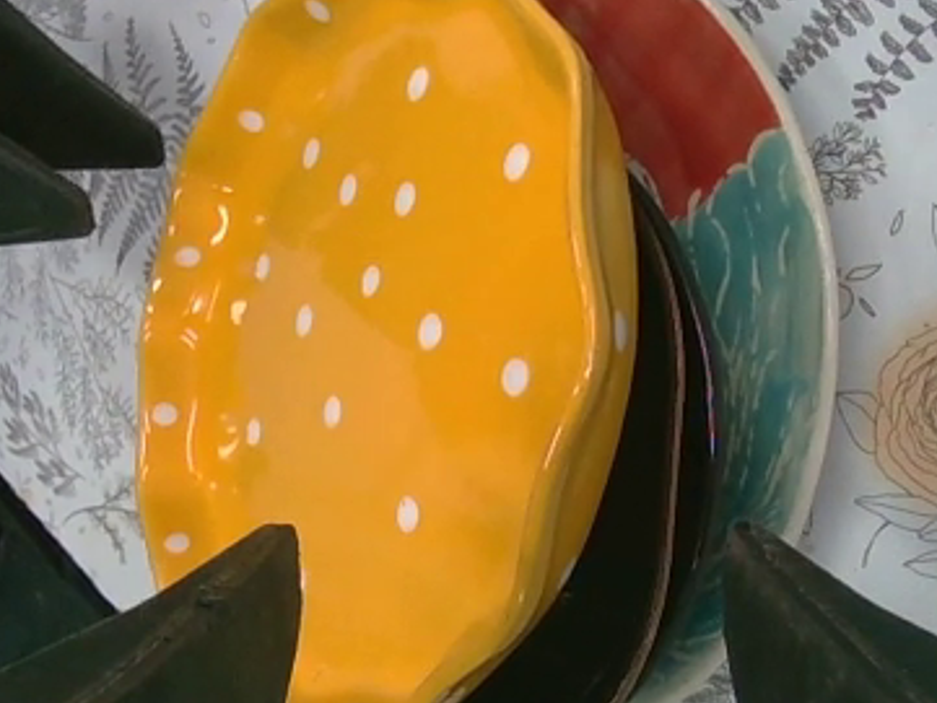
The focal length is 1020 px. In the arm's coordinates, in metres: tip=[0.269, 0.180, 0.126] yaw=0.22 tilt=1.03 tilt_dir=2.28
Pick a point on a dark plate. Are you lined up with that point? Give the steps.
Dark plate: pixel (598, 649)
Going straight down, the gripper lands at: (697, 511)
Gap right in the picture ≈ -0.020 m
Gap up in the picture ≈ -0.028 m
Picture right, in the arm's axes = (cos(yaw), sin(yaw)) = (cos(0.22), sin(0.22)) = (0.976, 0.218)
Picture up, in the arm's axes = (-sin(yaw), cos(yaw)) = (-0.218, 0.976)
Move = gap right × picture right + gap up × picture up = -0.020 × (0.976, 0.218) + (-0.028) × (-0.218, 0.976) = (-0.013, -0.032) m
New position = tip + move = (0.269, 0.180) + (-0.013, -0.032) = (0.256, 0.148) m
Length of the move = √((-0.013)² + (-0.032)²) = 0.035 m
Lined up (within 0.02 m)? 0.035 ≥ 0.02, so no
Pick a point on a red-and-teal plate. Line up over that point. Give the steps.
Red-and-teal plate: pixel (728, 169)
Going straight down, the gripper lands at: (697, 511)
Gap right in the picture ≈ -0.011 m (measured parallel to the ground, though from here the point appears right of the landing spot)
Gap up in the picture ≈ 0.072 m
Picture right, in the arm's axes = (cos(yaw), sin(yaw)) = (cos(0.22), sin(0.22)) = (0.976, 0.218)
Picture up, in the arm's axes = (-sin(yaw), cos(yaw)) = (-0.218, 0.976)
Move = gap right × picture right + gap up × picture up = -0.011 × (0.976, 0.218) + 0.072 × (-0.218, 0.976) = (-0.026, 0.068) m
New position = tip + move = (0.269, 0.180) + (-0.026, 0.068) = (0.243, 0.248) m
Length of the move = √((-0.026)² + 0.068²) = 0.073 m
Lined up to begin with (within 0.02 m)? 0.073 ≥ 0.02, so no
